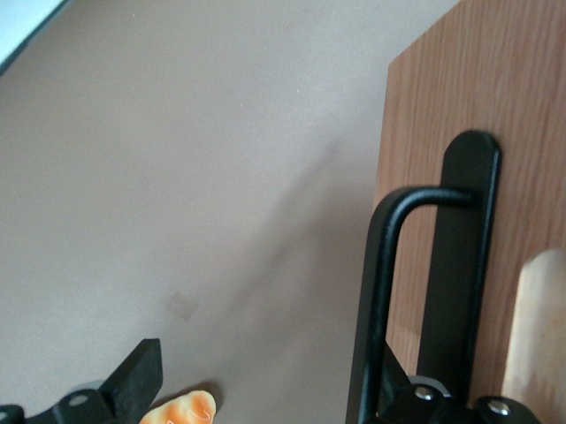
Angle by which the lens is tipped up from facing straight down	7 deg
